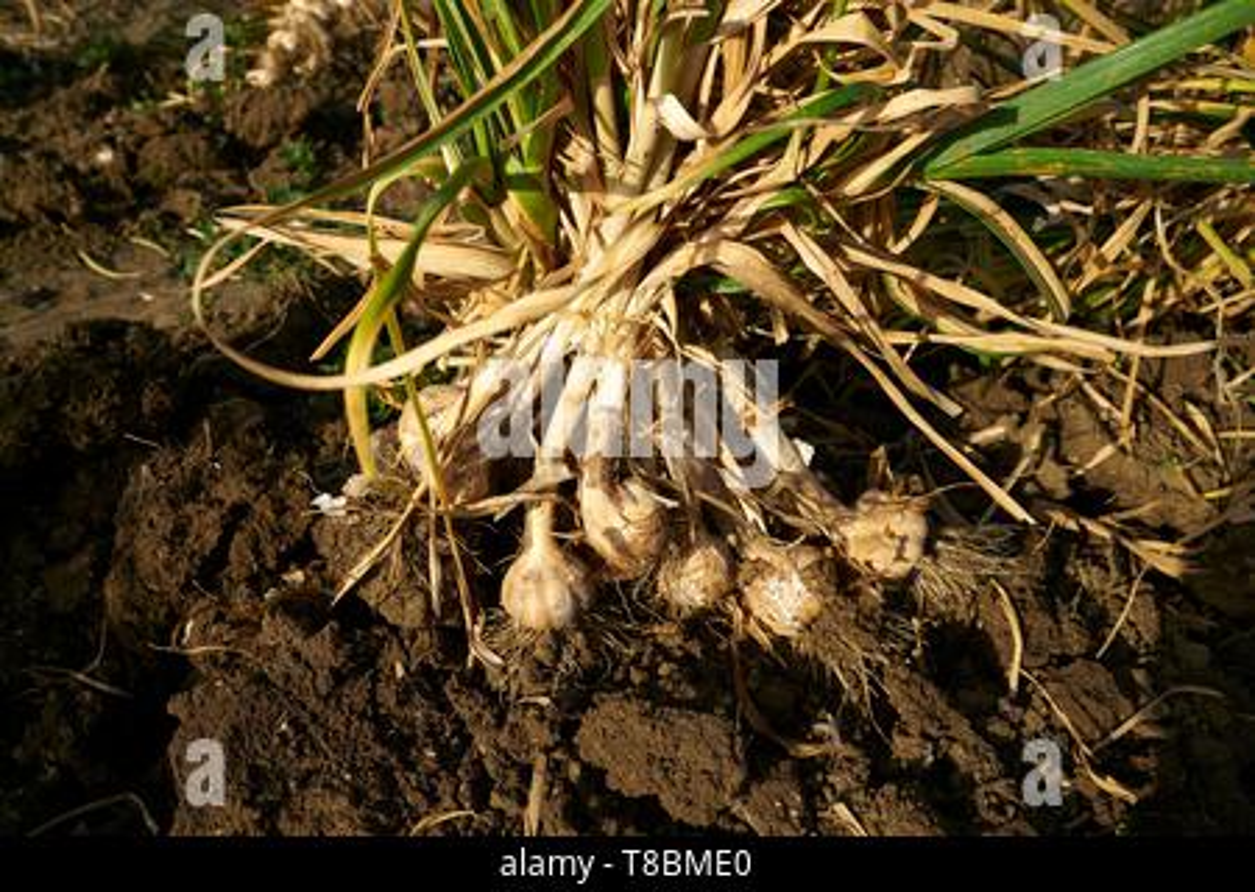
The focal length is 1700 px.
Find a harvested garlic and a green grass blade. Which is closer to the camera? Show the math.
Harvested garlic: pixel (545, 578), depth ≈ 90.6 cm
Green grass blade: pixel (386, 310), depth ≈ 78.1 cm
Depths: 78.1 < 90.6
Closer to the camera: green grass blade
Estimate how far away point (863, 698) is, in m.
0.92
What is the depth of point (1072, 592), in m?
1.01
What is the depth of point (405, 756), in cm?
87.5
